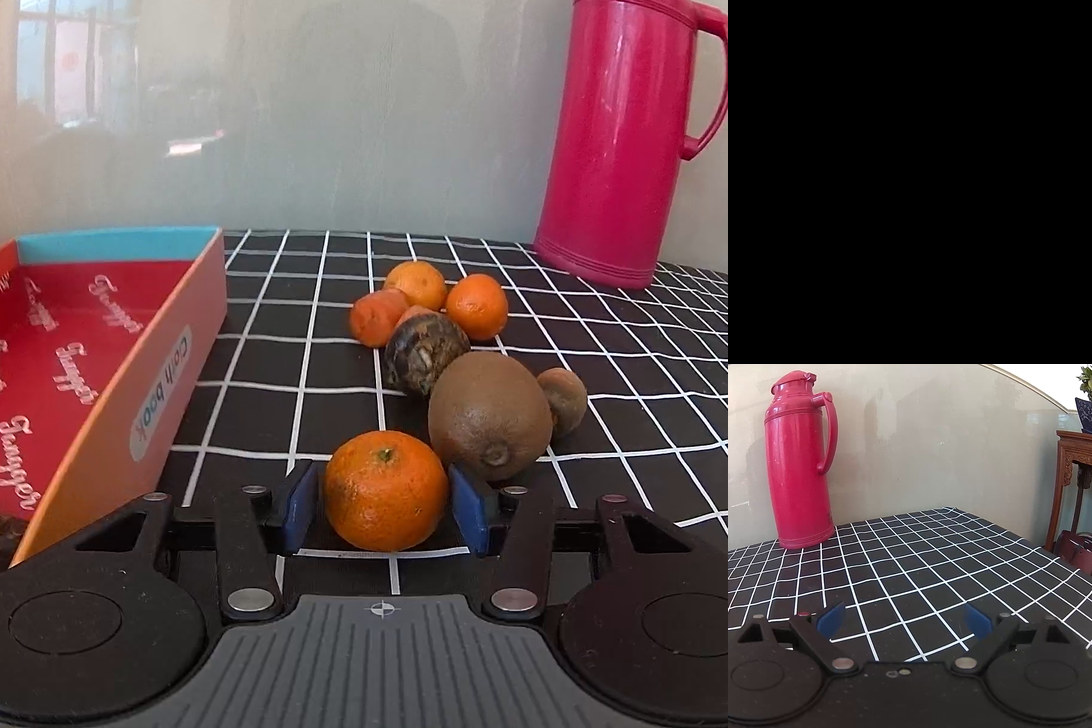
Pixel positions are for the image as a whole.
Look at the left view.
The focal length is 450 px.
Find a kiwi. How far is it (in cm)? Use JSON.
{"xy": [490, 414], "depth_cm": 15.5}
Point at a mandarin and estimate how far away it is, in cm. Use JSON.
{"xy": [385, 491], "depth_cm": 12.4}
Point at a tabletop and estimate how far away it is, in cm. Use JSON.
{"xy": [654, 404], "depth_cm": 22.9}
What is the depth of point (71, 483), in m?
0.091
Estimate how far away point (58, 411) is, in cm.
17.9
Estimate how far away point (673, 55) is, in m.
0.260
